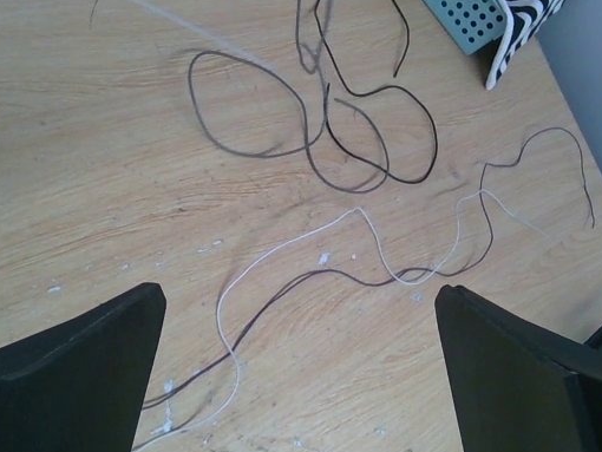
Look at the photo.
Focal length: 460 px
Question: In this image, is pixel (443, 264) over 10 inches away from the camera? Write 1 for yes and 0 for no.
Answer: 1

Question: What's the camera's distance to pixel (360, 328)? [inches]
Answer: Around 17.5 inches.

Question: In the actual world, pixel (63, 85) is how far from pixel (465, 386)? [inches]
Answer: Around 15.1 inches.

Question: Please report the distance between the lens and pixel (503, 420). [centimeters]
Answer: Around 9.8 centimeters.

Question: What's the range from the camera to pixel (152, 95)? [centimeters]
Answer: Around 41.0 centimeters.

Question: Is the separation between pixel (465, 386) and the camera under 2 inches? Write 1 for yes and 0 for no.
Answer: 0

